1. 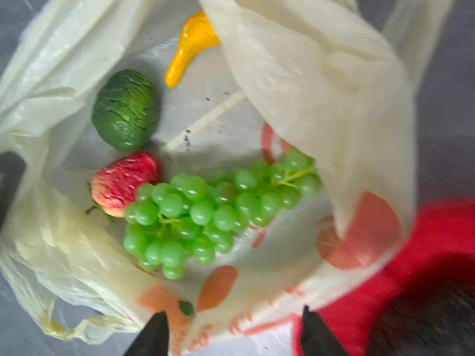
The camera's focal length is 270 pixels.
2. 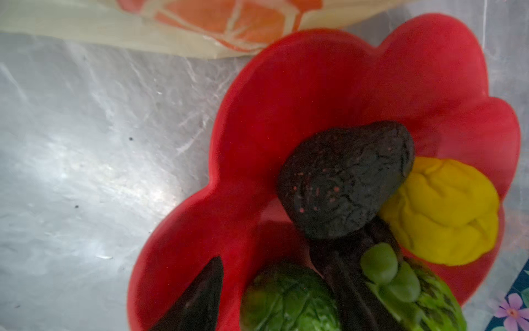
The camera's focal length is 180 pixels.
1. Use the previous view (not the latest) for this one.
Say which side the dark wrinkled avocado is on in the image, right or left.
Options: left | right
left
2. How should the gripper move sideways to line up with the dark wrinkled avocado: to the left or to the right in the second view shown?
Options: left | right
right
